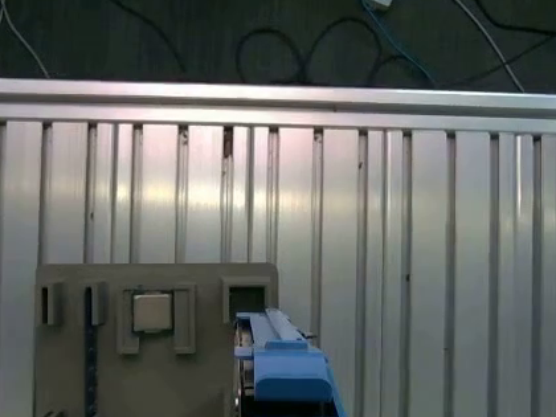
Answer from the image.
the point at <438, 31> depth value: 140 centimetres
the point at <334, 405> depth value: 12 centimetres
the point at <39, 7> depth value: 131 centimetres
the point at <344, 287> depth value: 47 centimetres
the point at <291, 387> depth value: 12 centimetres
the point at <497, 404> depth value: 47 centimetres
